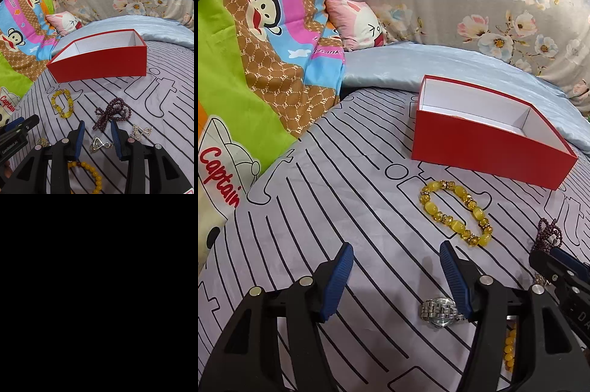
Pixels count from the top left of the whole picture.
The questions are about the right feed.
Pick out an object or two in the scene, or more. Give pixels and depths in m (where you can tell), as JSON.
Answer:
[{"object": "pale blue sheet", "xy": [395, 66], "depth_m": 0.409}, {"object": "open red box", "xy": [492, 142], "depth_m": 0.175}, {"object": "cartoon-print quilt", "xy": [214, 121]}, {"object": "silver watch", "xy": [440, 307], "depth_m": 0.116}, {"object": "yellow oval-bead bracelet", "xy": [457, 212]}]

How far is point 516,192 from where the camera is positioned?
194 mm

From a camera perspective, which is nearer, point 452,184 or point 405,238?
point 405,238

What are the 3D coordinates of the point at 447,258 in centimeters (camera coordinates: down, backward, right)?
(3.8, -10.5, 3.2)

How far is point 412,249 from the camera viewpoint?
0.491 ft

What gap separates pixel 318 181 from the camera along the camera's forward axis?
0.19 meters

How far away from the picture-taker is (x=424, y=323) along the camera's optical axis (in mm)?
112

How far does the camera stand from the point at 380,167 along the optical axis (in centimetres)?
20.6

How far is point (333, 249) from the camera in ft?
0.47

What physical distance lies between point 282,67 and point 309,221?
0.35 meters

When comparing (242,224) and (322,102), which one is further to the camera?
(322,102)

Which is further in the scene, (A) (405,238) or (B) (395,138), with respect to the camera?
(B) (395,138)

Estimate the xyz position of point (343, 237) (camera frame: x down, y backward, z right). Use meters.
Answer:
(0.035, -0.152, -0.043)

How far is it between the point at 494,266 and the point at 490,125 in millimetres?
274

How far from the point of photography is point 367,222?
0.16m

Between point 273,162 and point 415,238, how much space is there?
21.4 cm

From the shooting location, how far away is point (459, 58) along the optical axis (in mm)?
667
